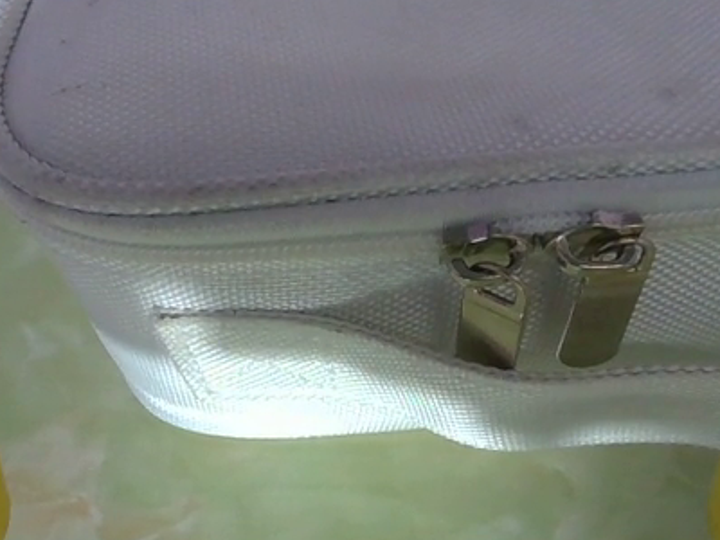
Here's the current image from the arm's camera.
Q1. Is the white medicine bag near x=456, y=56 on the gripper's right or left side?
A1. Right.

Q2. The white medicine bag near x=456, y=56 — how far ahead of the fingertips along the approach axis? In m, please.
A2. Roughly 0.043 m.

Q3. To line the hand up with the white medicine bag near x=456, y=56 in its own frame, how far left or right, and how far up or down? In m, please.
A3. Right by 0.016 m / up by 0.040 m.

